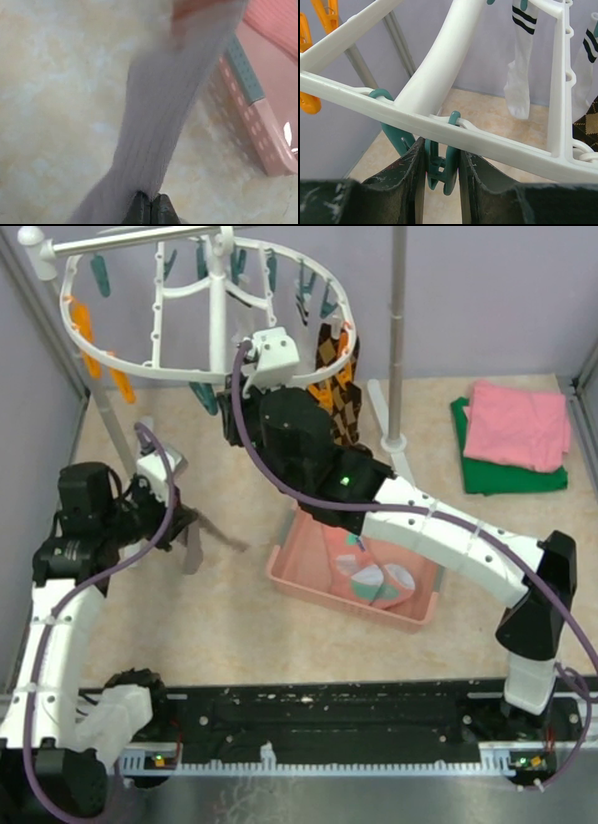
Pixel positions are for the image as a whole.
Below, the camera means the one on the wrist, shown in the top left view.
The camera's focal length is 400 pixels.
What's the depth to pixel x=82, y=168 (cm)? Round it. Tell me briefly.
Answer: Pixel x=82, y=168 sits about 36 cm away.
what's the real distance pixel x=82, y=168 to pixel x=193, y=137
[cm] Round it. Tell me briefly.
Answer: Roughly 11 cm.
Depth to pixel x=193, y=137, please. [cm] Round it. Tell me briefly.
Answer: Pixel x=193, y=137 sits about 37 cm away.
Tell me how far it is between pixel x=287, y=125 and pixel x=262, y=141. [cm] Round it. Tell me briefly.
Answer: Close to 5 cm.
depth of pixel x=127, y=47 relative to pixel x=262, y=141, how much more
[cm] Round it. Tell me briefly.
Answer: Estimated 7 cm.
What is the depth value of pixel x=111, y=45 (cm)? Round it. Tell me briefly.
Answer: Maybe 40 cm.
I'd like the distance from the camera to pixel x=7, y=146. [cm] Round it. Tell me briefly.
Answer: The depth is 37 cm.
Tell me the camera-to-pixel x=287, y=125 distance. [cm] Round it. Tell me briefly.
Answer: I'd say 37 cm.
